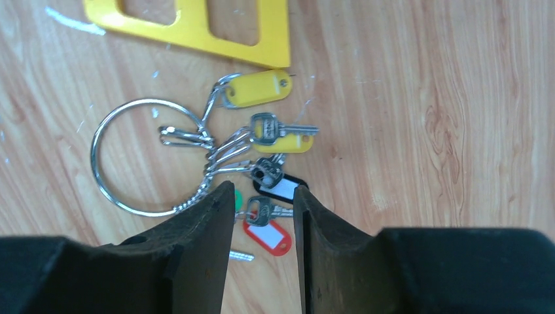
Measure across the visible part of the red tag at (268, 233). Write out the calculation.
True size ≈ 2.1 cm
Edges: (259, 244), (276, 224)
Size in the image = √((276 − 259)² + (244 − 224)²) = 26 px
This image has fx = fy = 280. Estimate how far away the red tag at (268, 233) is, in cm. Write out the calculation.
Depth = focal length × true size / size in the image = 280 × 2.1 / 26 = 22.6 cm
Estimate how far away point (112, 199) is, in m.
0.200
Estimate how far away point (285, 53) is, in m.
0.194
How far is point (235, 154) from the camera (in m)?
0.213
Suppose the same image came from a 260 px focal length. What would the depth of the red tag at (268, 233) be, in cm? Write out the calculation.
Depth = focal length × true size / size in the image = 260 × 2.1 / 26 = 21.0 cm
